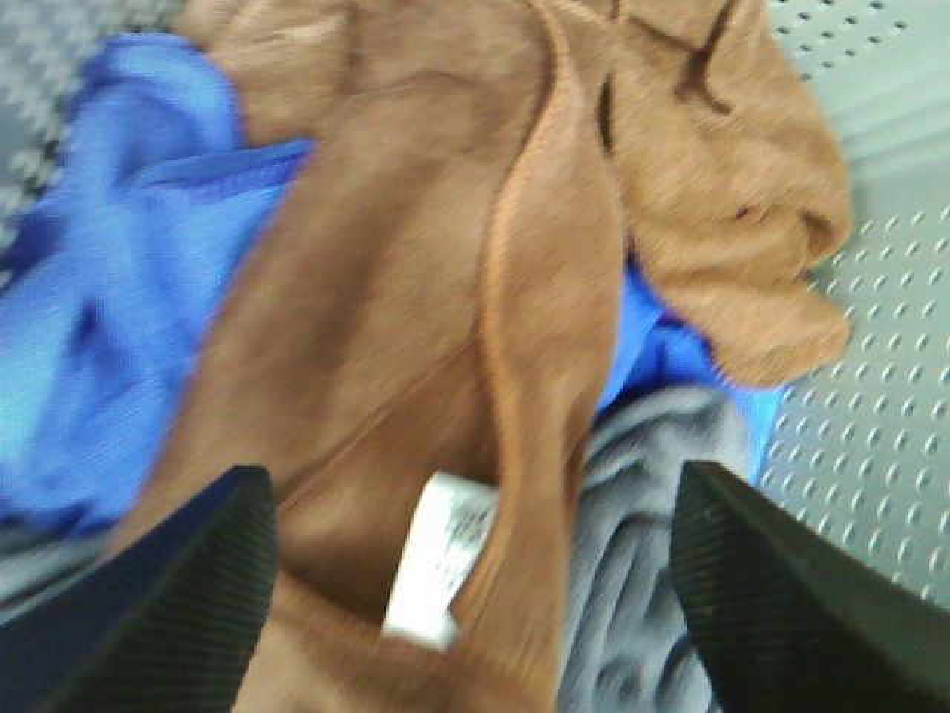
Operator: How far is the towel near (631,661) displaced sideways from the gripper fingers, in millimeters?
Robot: Right by 45 mm.
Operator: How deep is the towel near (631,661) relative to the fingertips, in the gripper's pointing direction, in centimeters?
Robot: 5.7 cm.
